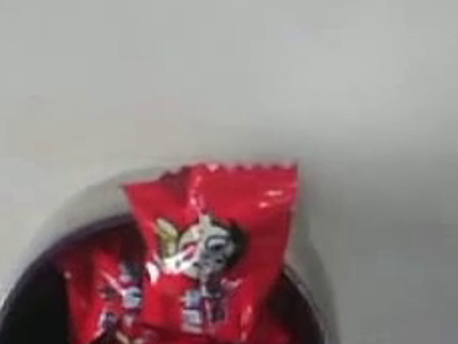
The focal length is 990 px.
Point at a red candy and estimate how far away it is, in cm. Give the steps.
Pixel: (215, 224)
Endpoints: (147, 255), (284, 255)
Size in pixels = 284 − 147 = 137 px
Physical size ≈ 2.3 cm
Depth = focal length × physical size ÷ size in pixels = 990 × 2.3 ÷ 137 = 16.6 cm
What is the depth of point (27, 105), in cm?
25.3
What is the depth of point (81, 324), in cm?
19.4
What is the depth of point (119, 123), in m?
0.25
